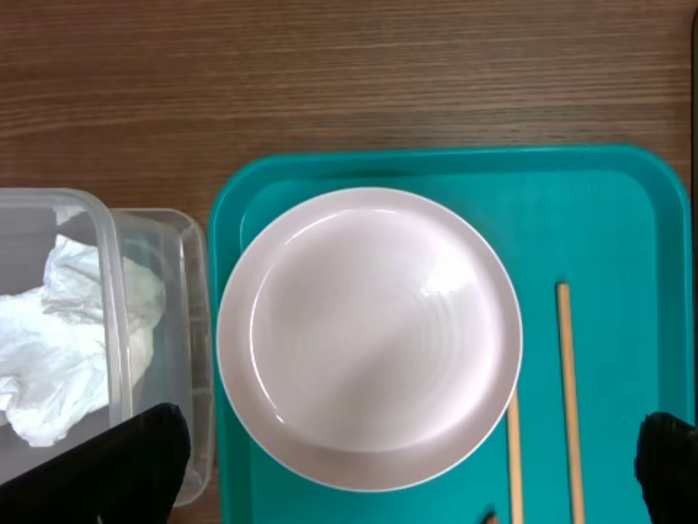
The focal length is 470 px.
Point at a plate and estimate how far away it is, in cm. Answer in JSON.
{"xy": [370, 334], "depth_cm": 30.4}
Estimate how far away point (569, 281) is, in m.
0.308
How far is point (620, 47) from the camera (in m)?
0.309
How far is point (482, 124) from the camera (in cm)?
30.8
